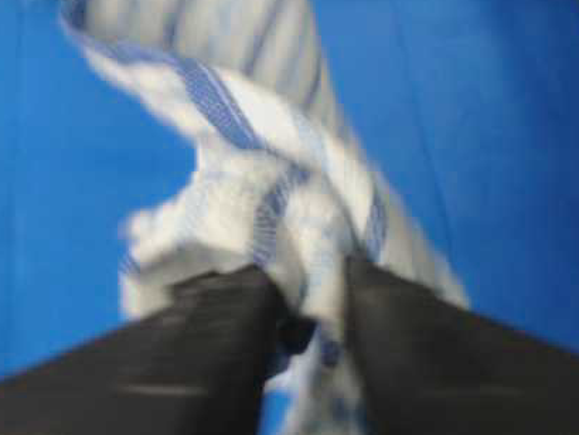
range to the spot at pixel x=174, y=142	61.7 centimeters
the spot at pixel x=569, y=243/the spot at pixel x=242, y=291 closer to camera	the spot at pixel x=242, y=291
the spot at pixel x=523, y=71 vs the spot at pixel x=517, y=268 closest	the spot at pixel x=517, y=268
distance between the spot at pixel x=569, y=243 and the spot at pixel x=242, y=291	51.4 centimeters
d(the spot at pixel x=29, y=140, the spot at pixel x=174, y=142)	9.4 centimeters
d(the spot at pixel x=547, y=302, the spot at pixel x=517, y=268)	2.9 centimeters
